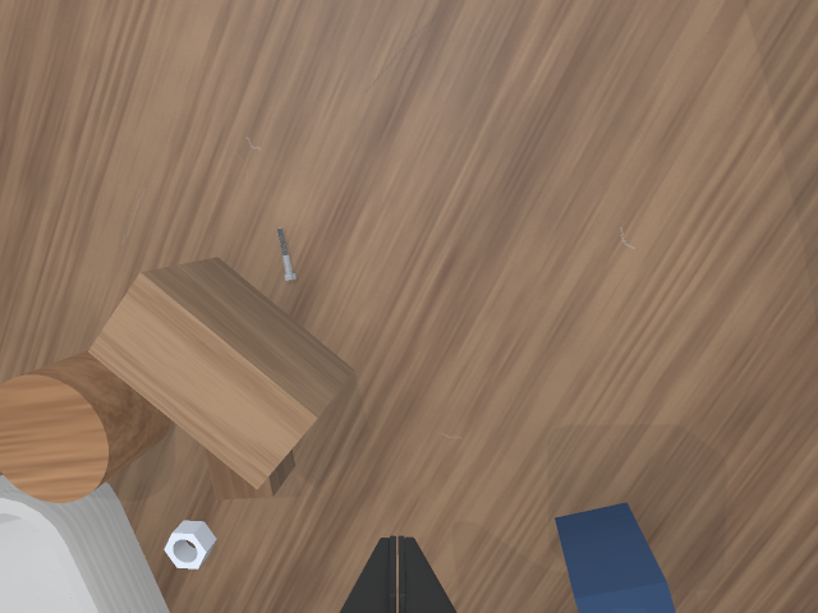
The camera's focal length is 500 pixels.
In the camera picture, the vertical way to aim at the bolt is up.
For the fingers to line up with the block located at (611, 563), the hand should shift 8.1 cm to the right.
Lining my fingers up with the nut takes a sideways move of 10.6 cm to the left.
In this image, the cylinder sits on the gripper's left.
